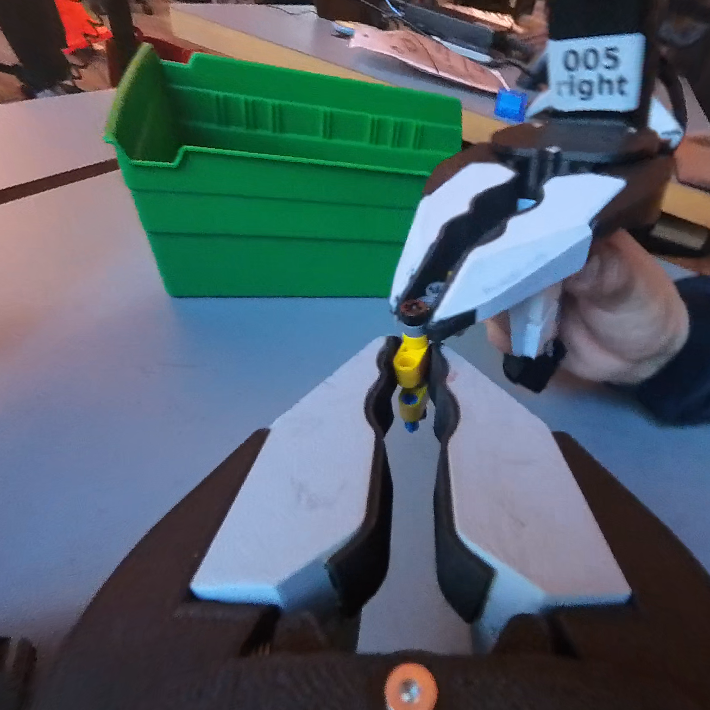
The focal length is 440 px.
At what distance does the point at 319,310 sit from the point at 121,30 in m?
2.310

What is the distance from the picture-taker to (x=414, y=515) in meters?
0.215

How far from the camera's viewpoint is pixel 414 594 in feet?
0.610

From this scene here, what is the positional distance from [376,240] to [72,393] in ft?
0.657

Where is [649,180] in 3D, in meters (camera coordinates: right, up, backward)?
(0.109, 0.064, -0.151)

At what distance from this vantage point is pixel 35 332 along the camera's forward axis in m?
0.284

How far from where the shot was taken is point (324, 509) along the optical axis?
76 mm

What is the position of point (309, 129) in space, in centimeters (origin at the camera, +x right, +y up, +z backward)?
(-3.7, 21.1, -44.3)

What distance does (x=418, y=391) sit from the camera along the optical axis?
0.130 meters

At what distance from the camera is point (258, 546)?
0.233 ft

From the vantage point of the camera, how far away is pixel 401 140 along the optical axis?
0.463 m

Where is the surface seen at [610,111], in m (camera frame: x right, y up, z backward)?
(0.120, 0.112, -0.196)

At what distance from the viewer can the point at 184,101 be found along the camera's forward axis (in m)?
0.415

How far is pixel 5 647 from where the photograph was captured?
0.137m

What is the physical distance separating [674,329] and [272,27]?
671 mm
